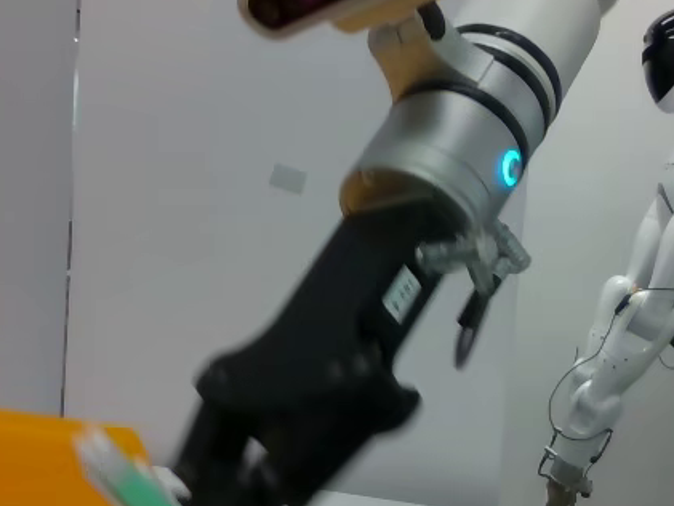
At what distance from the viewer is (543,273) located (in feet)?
8.455

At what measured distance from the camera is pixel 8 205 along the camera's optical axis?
2.677ft

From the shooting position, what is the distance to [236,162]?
0.874 metres

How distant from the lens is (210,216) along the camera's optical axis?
0.879m

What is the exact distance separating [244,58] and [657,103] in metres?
1.407

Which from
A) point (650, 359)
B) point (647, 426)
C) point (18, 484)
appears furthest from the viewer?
point (647, 426)

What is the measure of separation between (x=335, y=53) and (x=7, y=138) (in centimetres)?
28.6

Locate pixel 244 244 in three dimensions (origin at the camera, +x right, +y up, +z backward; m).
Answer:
(-0.083, 0.008, -0.875)

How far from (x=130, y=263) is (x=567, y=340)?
6.095 feet

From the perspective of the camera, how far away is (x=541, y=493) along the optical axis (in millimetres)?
2603

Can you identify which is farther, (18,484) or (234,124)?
(234,124)

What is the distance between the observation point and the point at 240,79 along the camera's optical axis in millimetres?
870

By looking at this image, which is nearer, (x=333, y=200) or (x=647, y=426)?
(x=333, y=200)

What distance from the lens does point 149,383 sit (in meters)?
0.890

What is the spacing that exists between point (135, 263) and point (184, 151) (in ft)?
0.370

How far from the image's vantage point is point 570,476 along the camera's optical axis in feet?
6.483

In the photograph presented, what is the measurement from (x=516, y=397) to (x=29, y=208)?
76.64 inches

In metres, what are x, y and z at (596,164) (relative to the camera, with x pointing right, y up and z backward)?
(0.657, 0.224, -2.531)

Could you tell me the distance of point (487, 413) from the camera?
0.842m

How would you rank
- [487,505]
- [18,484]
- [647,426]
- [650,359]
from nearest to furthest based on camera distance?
1. [18,484]
2. [487,505]
3. [650,359]
4. [647,426]

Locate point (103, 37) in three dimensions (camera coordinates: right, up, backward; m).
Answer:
(-0.211, 0.194, -0.888)

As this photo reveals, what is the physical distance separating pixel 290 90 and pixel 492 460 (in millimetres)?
367

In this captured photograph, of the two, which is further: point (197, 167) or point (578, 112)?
point (578, 112)
